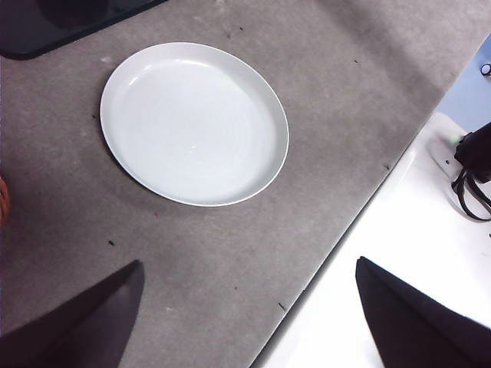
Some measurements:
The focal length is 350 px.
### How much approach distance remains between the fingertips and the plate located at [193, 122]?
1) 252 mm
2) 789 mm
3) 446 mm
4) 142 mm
1) 252 mm

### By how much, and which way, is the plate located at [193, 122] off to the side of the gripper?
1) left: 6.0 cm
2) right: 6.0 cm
1) left: 6.0 cm

